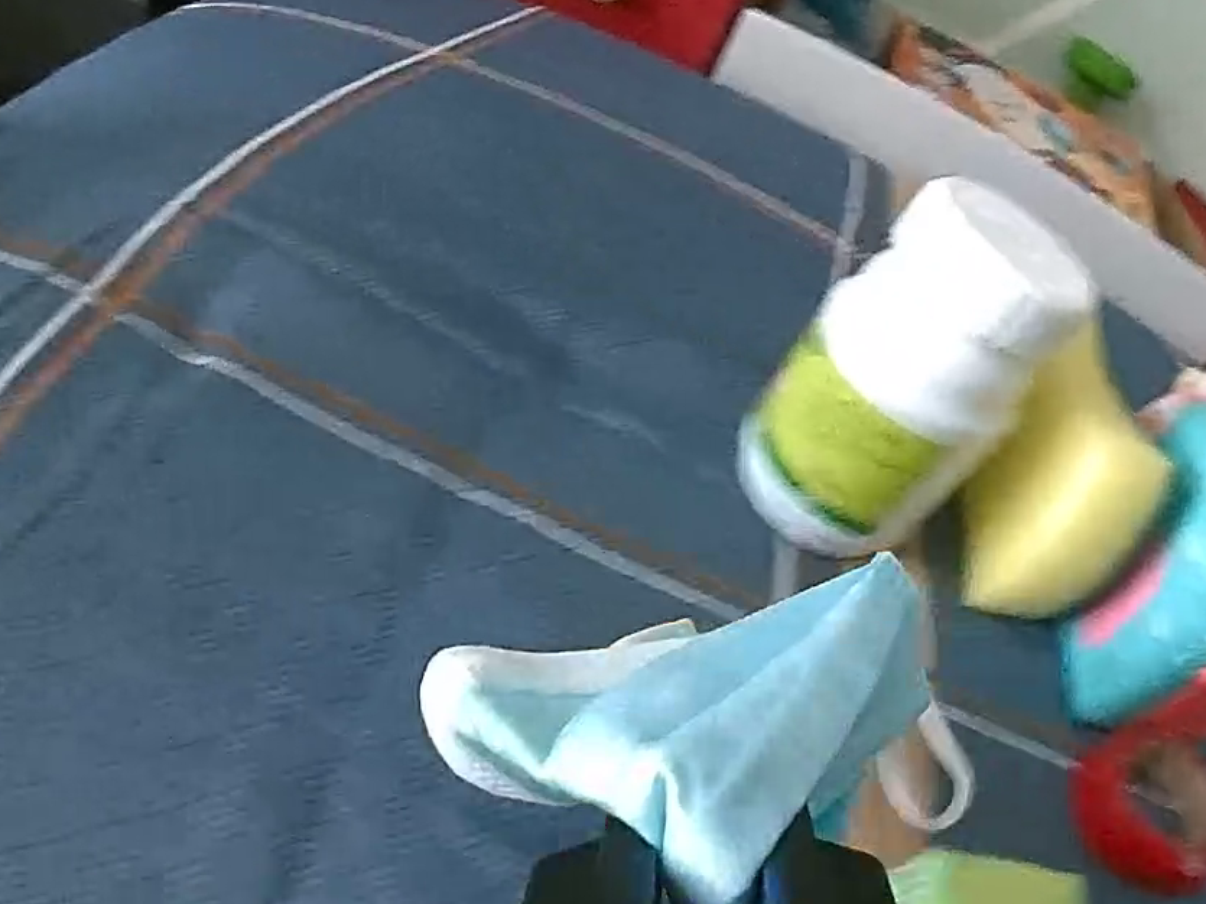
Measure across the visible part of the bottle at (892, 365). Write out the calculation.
True size ≈ 5.6 cm
Opposite edges: (820, 311), (995, 444)
Size in pixels = √((995 - 820)² + (444 - 311)²) = 220 px
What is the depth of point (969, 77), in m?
0.581
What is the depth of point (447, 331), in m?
0.236
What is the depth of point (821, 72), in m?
0.483
